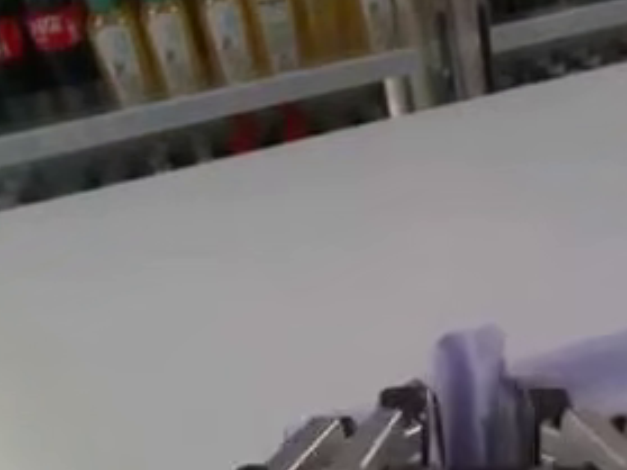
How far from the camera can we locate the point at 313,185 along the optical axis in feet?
1.649

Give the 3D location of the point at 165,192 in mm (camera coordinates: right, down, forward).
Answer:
(-102, -31, 546)

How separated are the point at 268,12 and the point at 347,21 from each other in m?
0.117

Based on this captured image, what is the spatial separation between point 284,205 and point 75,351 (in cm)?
15.9

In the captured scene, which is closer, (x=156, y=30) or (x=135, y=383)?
(x=135, y=383)

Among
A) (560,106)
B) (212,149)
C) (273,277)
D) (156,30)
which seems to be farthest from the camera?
(212,149)

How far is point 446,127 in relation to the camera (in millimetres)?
550

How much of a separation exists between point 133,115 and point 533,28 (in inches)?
23.85

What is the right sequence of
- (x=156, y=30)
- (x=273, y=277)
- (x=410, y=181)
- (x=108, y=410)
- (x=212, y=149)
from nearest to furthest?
(x=108, y=410), (x=273, y=277), (x=410, y=181), (x=156, y=30), (x=212, y=149)

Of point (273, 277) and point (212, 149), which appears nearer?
point (273, 277)

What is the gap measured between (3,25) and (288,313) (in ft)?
2.663

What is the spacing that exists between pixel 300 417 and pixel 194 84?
843mm

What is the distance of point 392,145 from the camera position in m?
0.543

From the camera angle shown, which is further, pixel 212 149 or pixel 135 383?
pixel 212 149

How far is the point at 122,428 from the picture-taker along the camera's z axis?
1.047ft

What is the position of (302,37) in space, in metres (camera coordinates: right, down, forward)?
(-0.014, -0.290, 1.093)

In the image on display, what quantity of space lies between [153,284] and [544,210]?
22.2cm

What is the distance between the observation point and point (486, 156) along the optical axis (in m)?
0.489

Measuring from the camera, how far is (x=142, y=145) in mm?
1333

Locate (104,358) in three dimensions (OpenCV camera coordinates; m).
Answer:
(-0.097, 0.058, 0.370)

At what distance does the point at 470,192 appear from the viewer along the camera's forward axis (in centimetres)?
44.8

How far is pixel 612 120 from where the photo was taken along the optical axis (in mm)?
502

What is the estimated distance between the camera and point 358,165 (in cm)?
52.0
